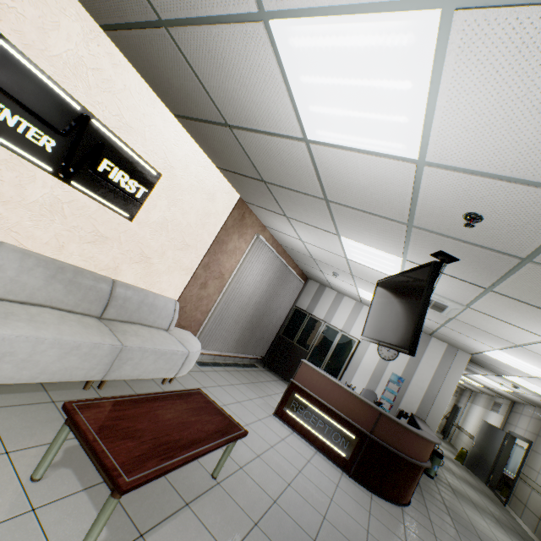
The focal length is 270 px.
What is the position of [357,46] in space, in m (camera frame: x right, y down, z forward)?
(0.48, -1.23, 1.49)

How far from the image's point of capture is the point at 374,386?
25.4 ft

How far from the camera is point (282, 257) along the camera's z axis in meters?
7.39

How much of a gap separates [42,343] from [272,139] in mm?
2858

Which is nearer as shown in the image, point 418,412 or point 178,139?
point 178,139

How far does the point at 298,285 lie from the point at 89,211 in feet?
21.2

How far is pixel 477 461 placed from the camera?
10.7 metres

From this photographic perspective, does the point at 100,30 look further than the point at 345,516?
No

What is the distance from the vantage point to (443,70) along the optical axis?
4.51 feet

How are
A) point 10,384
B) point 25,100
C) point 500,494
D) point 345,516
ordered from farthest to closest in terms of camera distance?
point 500,494, point 345,516, point 10,384, point 25,100

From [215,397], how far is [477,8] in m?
5.09

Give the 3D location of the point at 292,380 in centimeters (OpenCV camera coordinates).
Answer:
(42, 215, 527)

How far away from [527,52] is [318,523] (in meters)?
4.20

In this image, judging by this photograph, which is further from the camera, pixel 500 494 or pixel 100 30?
pixel 500 494

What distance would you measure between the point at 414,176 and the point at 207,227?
3.39 meters

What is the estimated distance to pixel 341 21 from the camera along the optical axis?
141cm

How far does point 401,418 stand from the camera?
7258mm

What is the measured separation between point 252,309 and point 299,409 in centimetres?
265

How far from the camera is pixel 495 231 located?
7.43 feet

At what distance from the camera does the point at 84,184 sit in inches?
115

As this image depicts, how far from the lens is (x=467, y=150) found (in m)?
1.71

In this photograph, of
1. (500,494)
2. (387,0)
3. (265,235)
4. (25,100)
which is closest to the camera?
(387,0)

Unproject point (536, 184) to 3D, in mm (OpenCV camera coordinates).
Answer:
(1670, -539, 1699)
